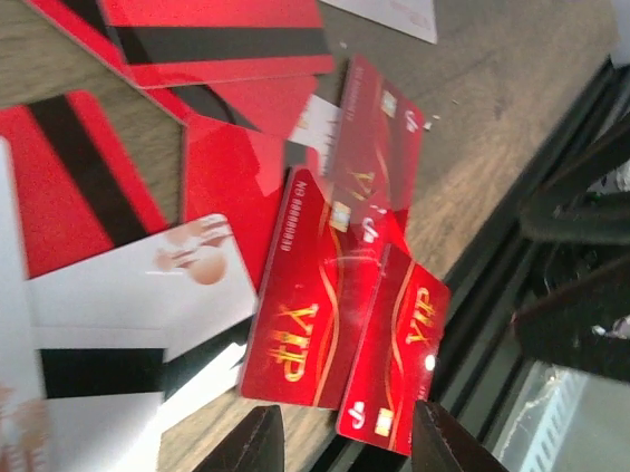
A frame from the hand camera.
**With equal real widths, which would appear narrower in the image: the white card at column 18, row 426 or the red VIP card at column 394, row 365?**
The red VIP card.

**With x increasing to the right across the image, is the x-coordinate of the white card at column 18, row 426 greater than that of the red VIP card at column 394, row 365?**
No.

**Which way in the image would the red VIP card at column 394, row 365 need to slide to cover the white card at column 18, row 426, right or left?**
Left.

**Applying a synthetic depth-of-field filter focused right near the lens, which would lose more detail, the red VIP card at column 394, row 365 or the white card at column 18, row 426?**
The red VIP card.

